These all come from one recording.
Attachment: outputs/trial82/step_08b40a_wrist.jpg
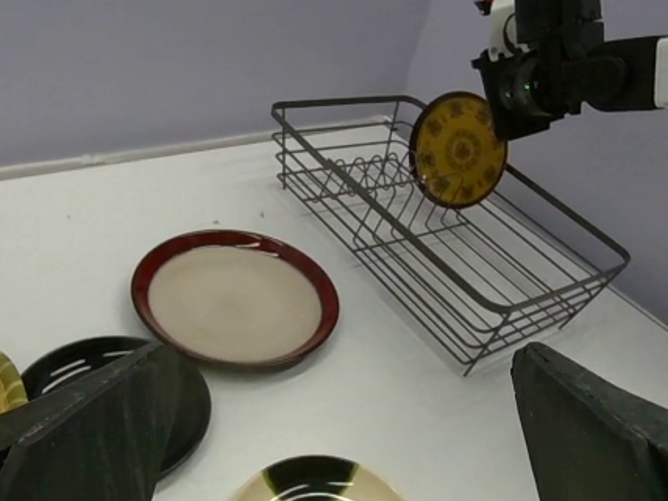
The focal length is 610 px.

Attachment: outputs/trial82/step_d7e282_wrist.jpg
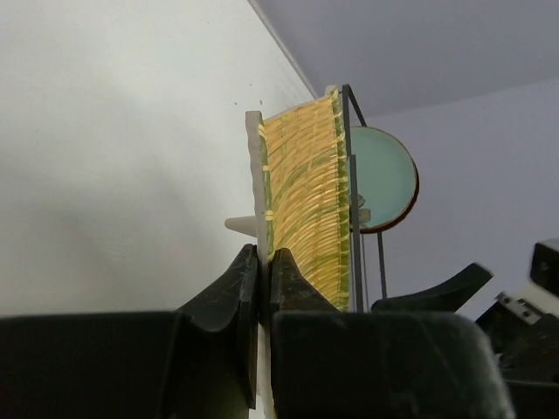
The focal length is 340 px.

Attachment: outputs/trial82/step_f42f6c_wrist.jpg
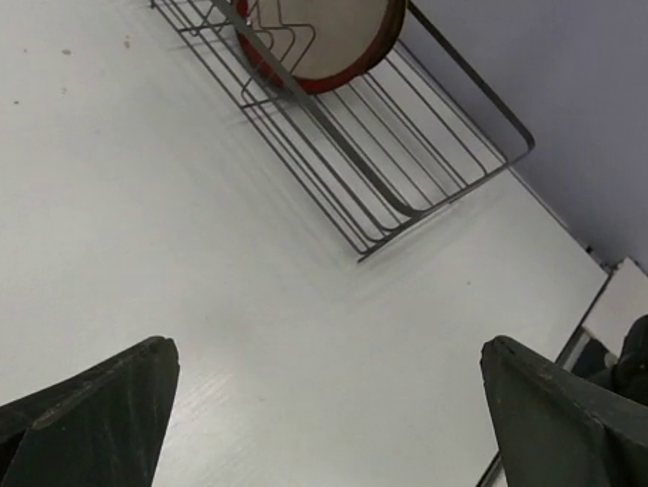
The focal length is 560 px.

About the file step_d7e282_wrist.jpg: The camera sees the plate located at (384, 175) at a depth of 614mm.
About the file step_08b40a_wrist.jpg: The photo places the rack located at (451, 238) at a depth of 822mm.
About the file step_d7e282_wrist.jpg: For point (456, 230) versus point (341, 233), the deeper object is point (456, 230).
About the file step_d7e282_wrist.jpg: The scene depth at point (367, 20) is 624mm.
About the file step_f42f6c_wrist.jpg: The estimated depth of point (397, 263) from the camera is 567mm.
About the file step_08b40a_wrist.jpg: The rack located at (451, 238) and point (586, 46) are 342mm apart.
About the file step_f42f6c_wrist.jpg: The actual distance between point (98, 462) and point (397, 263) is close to 479mm.
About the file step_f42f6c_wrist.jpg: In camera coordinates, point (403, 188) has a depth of 635mm.
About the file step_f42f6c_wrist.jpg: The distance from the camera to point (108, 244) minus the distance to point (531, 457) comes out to 336mm.
